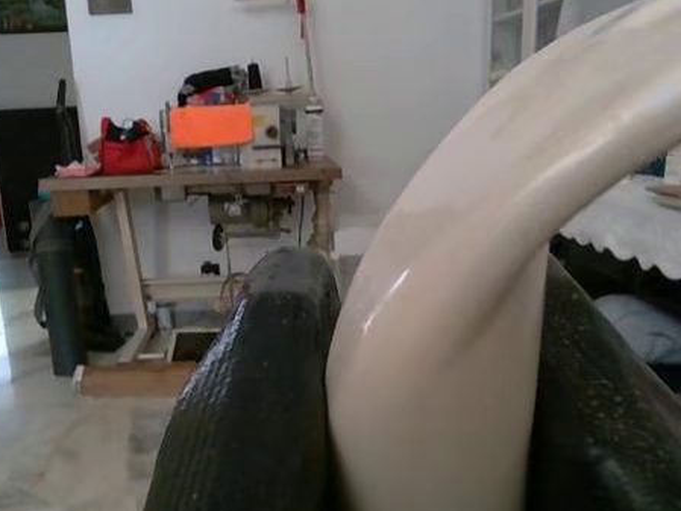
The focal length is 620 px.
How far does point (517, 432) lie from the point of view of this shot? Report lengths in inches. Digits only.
2.4

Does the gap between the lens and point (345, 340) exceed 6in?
no

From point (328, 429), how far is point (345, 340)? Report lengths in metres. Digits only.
0.009

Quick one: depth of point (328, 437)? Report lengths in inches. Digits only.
2.4

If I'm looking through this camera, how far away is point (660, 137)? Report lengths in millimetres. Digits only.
72

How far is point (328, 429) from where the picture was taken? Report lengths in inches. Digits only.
2.5

